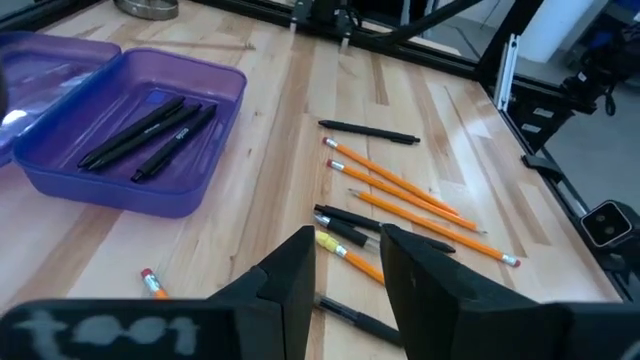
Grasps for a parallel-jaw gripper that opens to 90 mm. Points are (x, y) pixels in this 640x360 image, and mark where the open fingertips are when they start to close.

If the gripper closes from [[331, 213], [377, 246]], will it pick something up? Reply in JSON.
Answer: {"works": false, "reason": "slips"}

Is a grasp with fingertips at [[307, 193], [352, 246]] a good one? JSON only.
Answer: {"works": false, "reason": "slips"}

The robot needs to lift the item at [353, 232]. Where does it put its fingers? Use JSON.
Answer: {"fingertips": [[327, 245], [346, 201]]}

